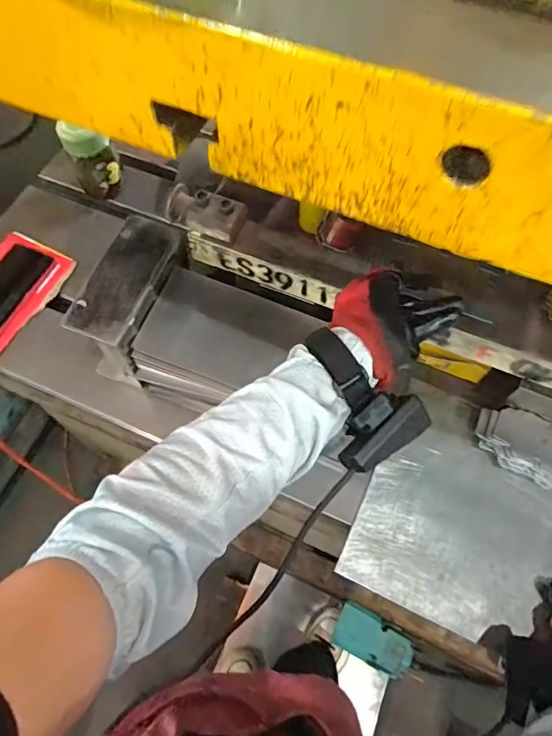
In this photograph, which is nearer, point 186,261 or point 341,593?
point 186,261

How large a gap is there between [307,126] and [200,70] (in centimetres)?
5.9

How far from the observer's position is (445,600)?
1.808ft

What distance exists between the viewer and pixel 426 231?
26.4 cm

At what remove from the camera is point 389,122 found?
21.6 centimetres

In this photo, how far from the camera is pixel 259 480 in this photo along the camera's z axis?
33.9 centimetres

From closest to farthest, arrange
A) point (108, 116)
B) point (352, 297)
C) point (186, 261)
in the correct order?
point (108, 116), point (352, 297), point (186, 261)

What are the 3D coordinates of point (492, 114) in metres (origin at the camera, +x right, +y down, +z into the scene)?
(0.088, -0.103, 0.194)

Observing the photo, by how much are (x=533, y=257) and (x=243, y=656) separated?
127.4 centimetres

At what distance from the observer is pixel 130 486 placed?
12.29 inches

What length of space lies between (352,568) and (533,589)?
7.91 inches

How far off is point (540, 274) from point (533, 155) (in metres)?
0.08

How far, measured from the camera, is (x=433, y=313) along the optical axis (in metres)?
0.43

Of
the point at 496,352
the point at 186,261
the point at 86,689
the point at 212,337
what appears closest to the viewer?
the point at 86,689

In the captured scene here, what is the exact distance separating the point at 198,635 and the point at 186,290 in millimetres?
1057

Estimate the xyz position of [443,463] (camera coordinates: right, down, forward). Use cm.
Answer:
(20.7, 11.6, 61.4)

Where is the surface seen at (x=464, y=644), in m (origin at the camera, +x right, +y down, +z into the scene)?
(0.460, 0.669, 1.227)

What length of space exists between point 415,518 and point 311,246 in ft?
1.12

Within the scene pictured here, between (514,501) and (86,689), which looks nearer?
(86,689)

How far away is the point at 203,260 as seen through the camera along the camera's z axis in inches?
24.77

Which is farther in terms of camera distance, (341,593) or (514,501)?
(341,593)

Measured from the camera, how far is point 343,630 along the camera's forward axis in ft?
3.83

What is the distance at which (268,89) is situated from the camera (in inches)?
8.95
